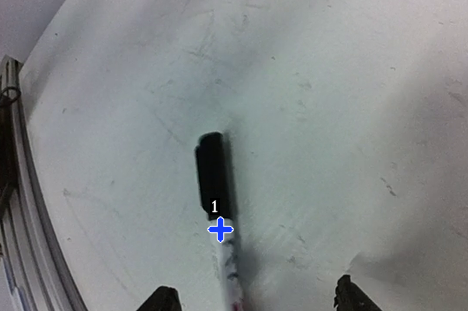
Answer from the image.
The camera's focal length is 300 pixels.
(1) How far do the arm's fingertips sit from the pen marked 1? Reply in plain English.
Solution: Approximately 1.8in.
